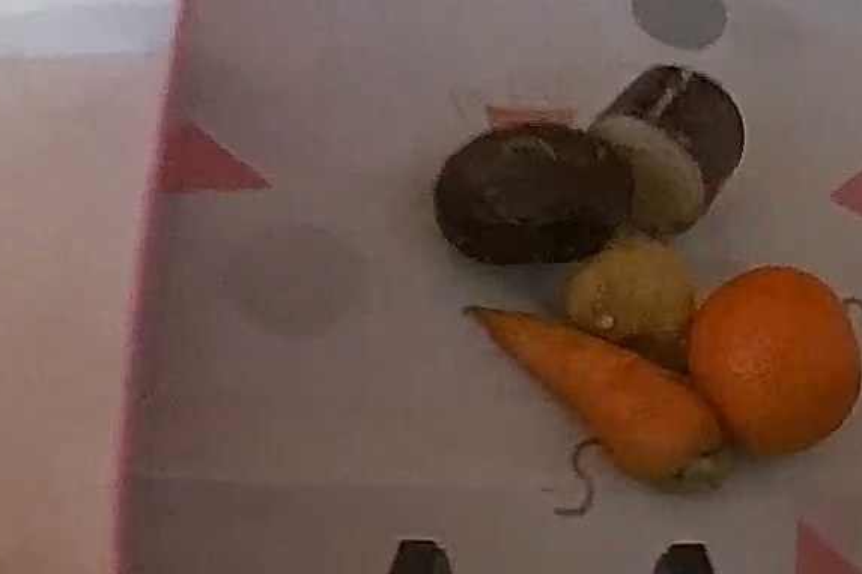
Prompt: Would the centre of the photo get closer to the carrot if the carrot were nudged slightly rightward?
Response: no

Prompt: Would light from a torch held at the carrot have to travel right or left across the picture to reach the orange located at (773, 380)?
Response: right

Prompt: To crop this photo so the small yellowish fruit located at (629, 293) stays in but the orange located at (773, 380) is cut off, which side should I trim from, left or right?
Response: right

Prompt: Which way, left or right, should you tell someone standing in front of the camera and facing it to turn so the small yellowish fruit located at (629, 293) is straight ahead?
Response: left

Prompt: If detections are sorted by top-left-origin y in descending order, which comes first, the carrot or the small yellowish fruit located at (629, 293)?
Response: the carrot

